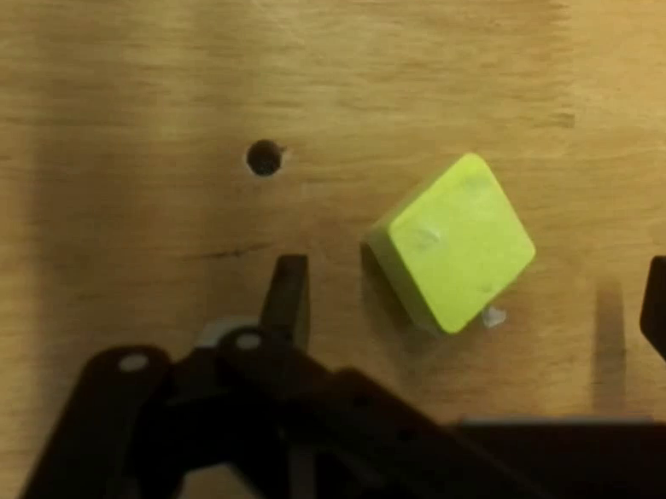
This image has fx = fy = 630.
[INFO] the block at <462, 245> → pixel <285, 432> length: 2.9 inches
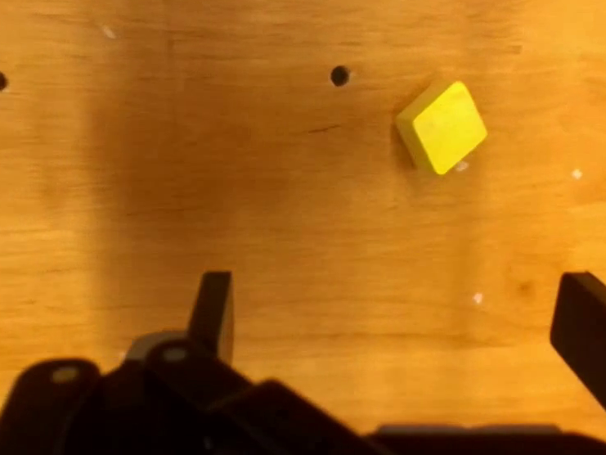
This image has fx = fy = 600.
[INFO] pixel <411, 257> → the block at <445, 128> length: 2.8 inches
